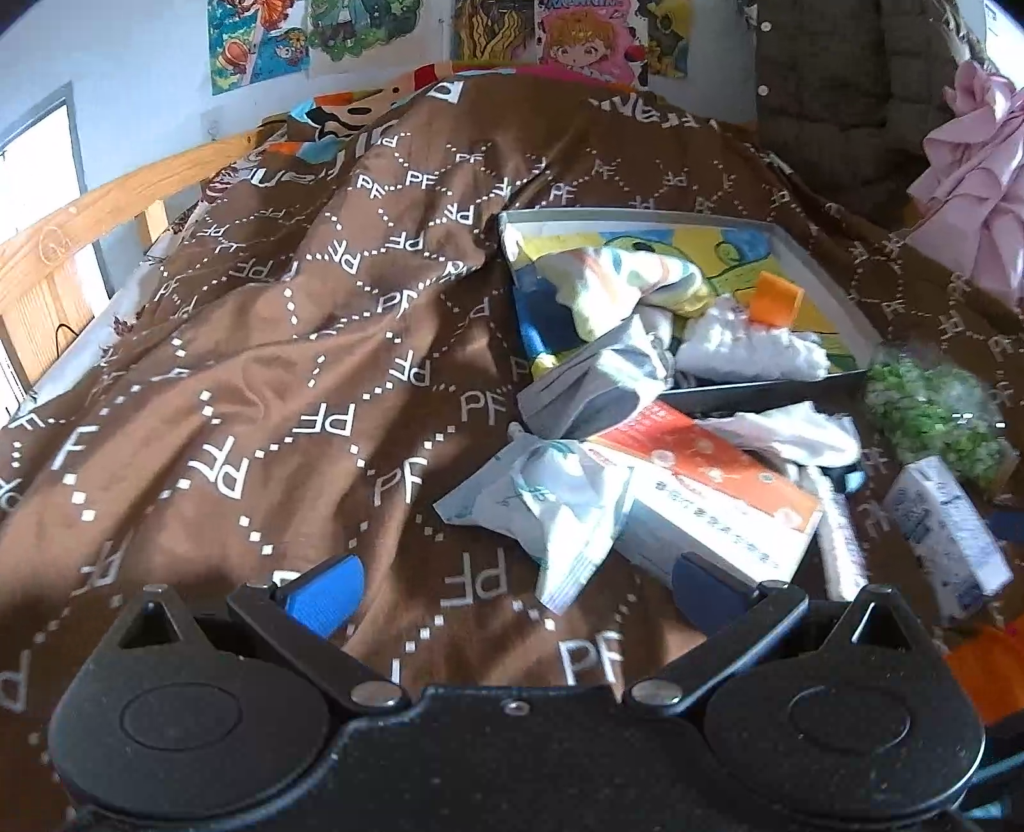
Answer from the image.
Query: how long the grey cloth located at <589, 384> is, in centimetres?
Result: 9.2 centimetres
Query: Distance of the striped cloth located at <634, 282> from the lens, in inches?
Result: 14.0 inches
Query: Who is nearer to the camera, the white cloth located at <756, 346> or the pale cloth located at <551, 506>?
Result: the pale cloth
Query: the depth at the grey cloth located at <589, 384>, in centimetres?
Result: 24.9 centimetres
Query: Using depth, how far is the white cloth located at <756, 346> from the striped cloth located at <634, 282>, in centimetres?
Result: 10.8 centimetres
